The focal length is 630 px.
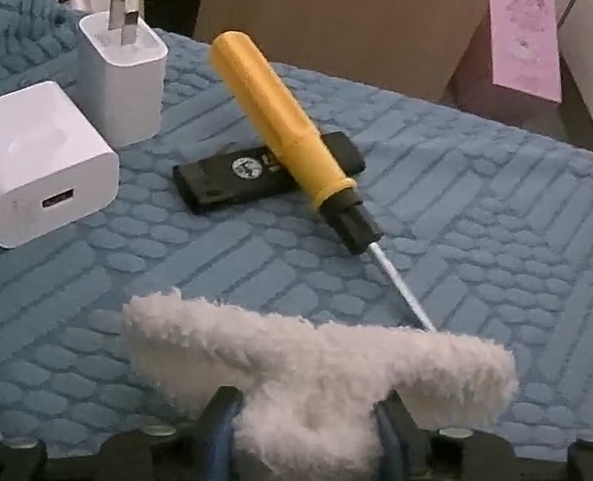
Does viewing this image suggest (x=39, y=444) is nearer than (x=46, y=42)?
Yes

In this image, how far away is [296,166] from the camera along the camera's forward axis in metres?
0.246

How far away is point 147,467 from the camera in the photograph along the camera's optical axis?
88 mm

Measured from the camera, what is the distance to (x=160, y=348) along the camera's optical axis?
0.152 metres

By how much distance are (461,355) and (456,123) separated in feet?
0.672

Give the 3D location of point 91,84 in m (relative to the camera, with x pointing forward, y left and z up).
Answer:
(0.246, 0.085, 0.065)

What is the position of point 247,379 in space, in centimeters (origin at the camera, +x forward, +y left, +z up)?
(14.6, 1.2, -3.3)

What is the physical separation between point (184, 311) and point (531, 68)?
1061 mm

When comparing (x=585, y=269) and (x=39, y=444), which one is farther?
(x=585, y=269)

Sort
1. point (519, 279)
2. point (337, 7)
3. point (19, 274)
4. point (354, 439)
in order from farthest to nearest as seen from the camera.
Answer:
point (337, 7) > point (519, 279) > point (19, 274) > point (354, 439)

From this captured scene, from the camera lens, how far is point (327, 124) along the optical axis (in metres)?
0.299

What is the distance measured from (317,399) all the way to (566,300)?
0.545ft

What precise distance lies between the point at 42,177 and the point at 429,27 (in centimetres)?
79.2

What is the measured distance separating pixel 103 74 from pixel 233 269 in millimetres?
92

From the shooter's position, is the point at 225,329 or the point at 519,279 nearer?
the point at 225,329

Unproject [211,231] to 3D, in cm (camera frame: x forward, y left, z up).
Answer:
(23.7, 3.2, 0.4)

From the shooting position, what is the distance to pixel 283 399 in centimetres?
13.9

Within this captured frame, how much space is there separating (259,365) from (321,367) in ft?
0.047

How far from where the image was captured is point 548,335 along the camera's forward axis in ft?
0.799

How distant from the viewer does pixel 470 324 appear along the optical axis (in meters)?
0.238

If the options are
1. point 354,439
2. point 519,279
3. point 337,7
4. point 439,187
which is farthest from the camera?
point 337,7

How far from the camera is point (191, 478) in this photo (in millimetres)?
94

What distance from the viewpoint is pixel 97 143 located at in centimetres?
21.6
